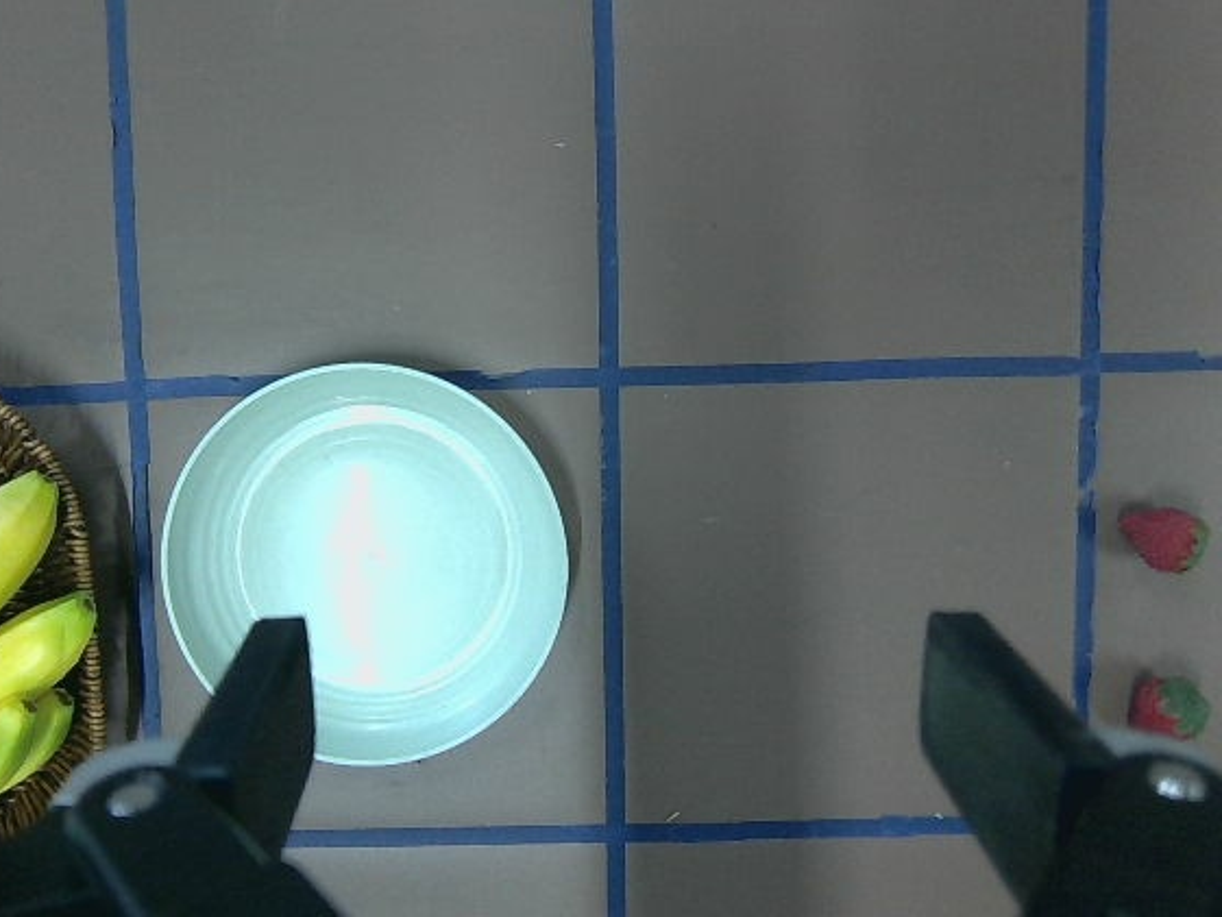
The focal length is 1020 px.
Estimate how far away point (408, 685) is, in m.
0.517
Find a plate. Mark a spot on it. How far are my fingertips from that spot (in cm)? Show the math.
Where the fingertips would meet: pixel (615, 638), depth ≈ 15.9 cm
Plate: pixel (362, 502), depth ≈ 51.2 cm
Ahead = object depth - fingertip depth = 51.2 - 15.9 = 35.3 cm
Right of the fingertips ≈ -10.2 cm
Down from the fingertips ≈ 1.7 cm
Straight-line distance = √(ahead² + right² + down²) = √(35.3² + (-10.2)² + 1.7²) = 36.8 cm
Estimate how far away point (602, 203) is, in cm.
50.5
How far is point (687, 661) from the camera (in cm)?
52.1
